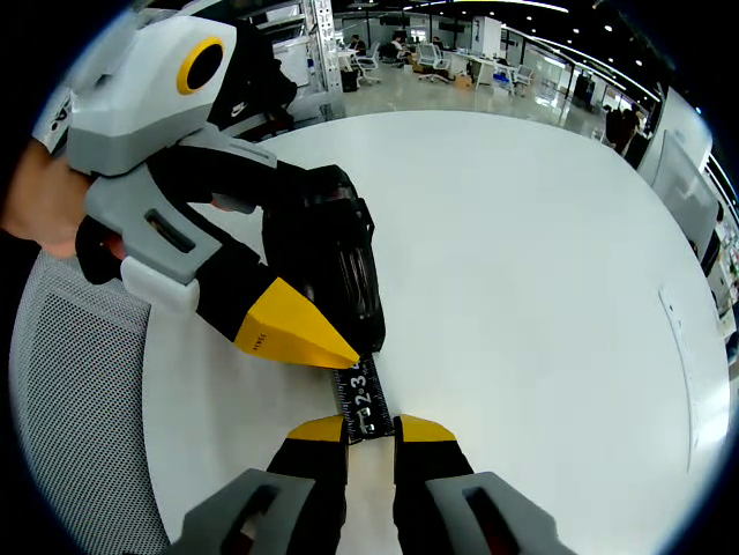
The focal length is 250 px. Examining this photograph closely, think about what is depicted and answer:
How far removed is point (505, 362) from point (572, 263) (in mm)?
124

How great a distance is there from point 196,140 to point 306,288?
0.12 meters

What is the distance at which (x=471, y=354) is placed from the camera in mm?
141

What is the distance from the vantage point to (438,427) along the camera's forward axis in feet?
0.30

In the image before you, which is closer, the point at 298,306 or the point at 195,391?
the point at 298,306

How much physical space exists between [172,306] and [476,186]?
259mm

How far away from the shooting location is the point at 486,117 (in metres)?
0.35

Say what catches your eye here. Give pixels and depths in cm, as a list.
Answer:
- black tape measure (325, 248): 10.8 cm

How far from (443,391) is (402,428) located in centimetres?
4.9

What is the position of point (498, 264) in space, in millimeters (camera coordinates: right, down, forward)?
(98, -24, 170)

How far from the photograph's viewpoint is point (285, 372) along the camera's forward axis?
0.474ft

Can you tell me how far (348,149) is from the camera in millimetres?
282

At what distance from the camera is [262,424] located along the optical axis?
12.8 cm

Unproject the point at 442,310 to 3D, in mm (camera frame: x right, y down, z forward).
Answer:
(47, 10, 157)

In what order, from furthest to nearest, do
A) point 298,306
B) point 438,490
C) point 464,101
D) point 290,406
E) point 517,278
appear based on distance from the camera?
point 464,101
point 517,278
point 290,406
point 298,306
point 438,490

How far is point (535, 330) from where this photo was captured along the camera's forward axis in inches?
5.61

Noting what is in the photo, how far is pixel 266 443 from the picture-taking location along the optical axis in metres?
0.12

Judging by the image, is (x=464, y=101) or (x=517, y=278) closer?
(x=517, y=278)
